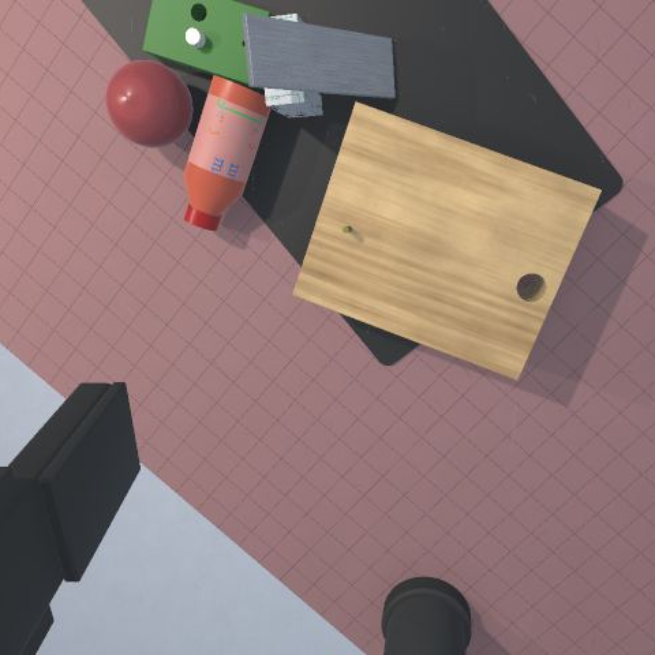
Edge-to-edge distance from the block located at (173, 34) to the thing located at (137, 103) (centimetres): 0.8 cm
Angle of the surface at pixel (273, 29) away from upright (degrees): 41 deg
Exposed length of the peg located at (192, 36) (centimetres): 1.2 cm
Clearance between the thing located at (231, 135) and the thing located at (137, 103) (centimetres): 0.9 cm
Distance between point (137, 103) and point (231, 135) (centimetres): 7.5 cm
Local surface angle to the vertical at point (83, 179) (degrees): 90 deg
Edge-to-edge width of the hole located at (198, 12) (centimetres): 1.4 cm
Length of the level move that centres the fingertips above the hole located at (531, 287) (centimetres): 7.6 cm
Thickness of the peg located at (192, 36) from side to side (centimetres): 1.2 cm
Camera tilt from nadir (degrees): 17 deg
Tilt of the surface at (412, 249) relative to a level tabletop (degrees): 0 deg
